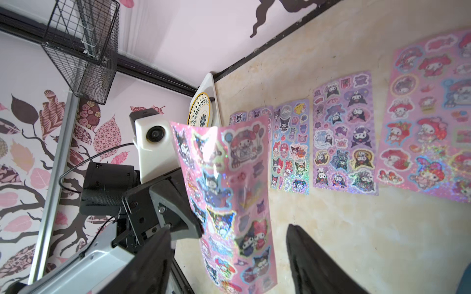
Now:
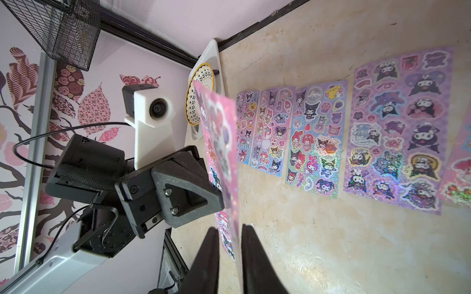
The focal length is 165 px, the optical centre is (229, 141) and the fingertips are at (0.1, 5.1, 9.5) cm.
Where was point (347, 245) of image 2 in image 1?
[320, 233]
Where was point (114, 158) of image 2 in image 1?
[125, 174]
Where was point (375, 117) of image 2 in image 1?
[328, 125]
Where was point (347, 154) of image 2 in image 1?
[313, 156]
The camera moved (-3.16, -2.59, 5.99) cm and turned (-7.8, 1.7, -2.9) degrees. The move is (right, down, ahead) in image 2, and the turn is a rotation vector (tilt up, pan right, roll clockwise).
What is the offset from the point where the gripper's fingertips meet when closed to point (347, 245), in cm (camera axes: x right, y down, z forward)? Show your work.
Same point in image 1: (320, 233)
Lens distortion: small
Corrected for the turn = (320, 233) rotated by (7.8, -1.7, 2.9) degrees = (304, 208)
Disparity in x = 304 - 347 = -43 px
Pixels from centre = 304 - 229 = 75 px
Depth = (focal length * move right - pixels from centre * move ahead) / disparity = (165 * (-3.16) - 75 * 5.99) / (-43) = (-521.4 - 449.25) / (-43) = -970.65 / (-43) = 22.6 cm
Right of the camera ~ 16.2 cm
Down from the camera ~ 13.4 cm
Offset = (right, down, depth) - fingertips = (16.2, 13.4, 22.6) - (0.1, 5.1, 9.5) = (16.1, 8.3, 13.1) cm
Between the fingers? no
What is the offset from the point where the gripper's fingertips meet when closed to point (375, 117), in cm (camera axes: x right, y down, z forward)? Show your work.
Same point in image 1: (328, 125)
Lens distortion: small
Corrected for the turn = (328, 125) rotated by (7.8, -1.7, 2.9) degrees = (325, 107)
Disparity in x = 325 - 375 = -50 px
Pixels from centre = 325 - 229 = 96 px
Depth = (focal length * move right - pixels from centre * move ahead) / disparity = (165 * (-3.16) - 96 * 5.99) / (-50) = (-521.4 - 575.04) / (-50) = -1096.44 / (-50) = 21.9 cm
Right of the camera ~ 19.4 cm
Down from the camera ~ -2.9 cm
Offset = (right, down, depth) - fingertips = (19.4, -2.9, 21.9) - (0.1, 5.1, 9.5) = (19.3, -8.0, 12.4) cm
Between the fingers? no
